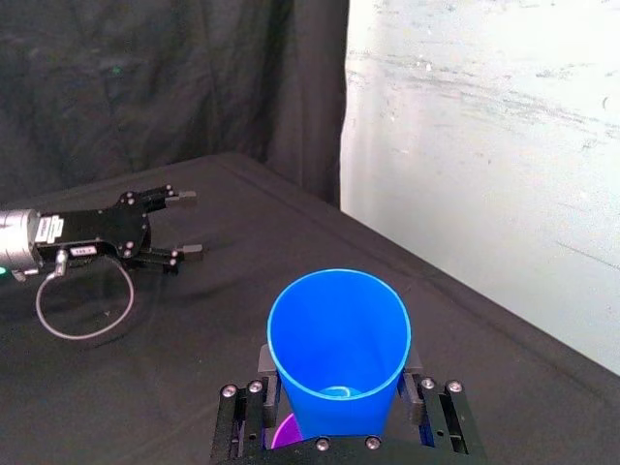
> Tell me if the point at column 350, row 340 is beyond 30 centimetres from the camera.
no
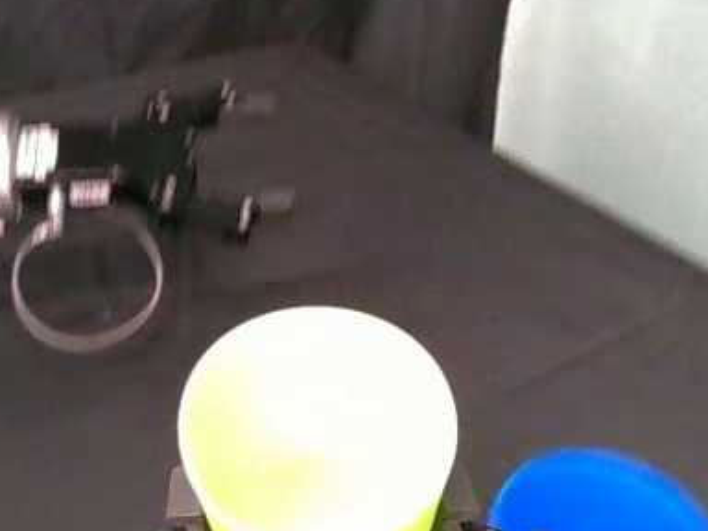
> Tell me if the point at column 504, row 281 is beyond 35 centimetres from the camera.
yes
